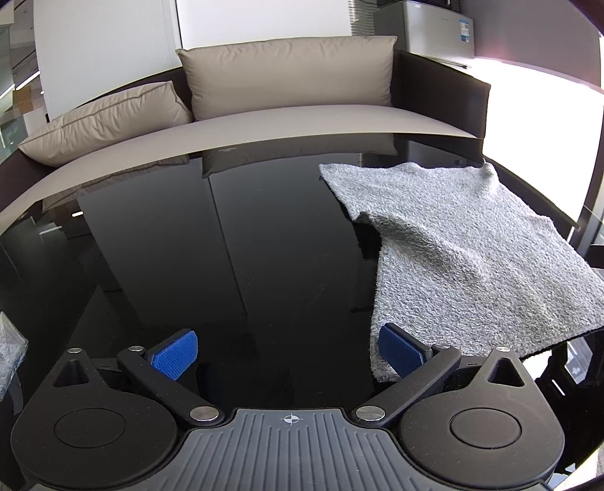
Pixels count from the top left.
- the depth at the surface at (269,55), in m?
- 0.96 metres
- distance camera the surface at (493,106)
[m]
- 1.14 metres
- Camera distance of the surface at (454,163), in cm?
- 38 centimetres
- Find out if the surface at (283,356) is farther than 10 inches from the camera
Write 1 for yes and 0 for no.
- 0
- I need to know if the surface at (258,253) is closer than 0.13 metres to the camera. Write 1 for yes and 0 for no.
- 0
